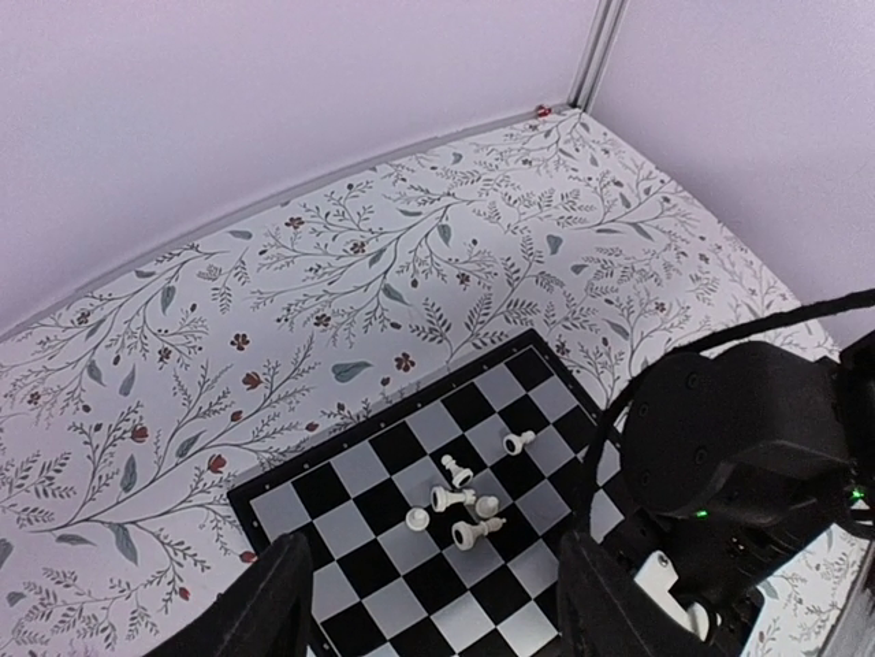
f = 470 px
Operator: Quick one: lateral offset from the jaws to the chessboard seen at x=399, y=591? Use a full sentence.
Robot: The lateral move that lines the hand up with the chessboard seen at x=399, y=591 is 2.3 centimetres left.
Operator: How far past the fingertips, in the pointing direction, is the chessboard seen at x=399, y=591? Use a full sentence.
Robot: The chessboard seen at x=399, y=591 lies ahead of the gripper tips, along the gripper axis, by 10.5 centimetres.
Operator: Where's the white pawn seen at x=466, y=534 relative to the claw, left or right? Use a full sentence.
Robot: Relative to the gripper, the white pawn seen at x=466, y=534 is on the right.
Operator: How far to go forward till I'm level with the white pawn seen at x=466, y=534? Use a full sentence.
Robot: Ignoring sideways offset, the white pawn seen at x=466, y=534 is ahead of the fingertips along the gripper's pointing direction by 13.1 centimetres.
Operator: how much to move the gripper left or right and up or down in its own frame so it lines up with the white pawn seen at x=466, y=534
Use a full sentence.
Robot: To line the gripper up with the white pawn seen at x=466, y=534 in its own frame, it should move 2.1 centimetres right and 15.7 centimetres down.
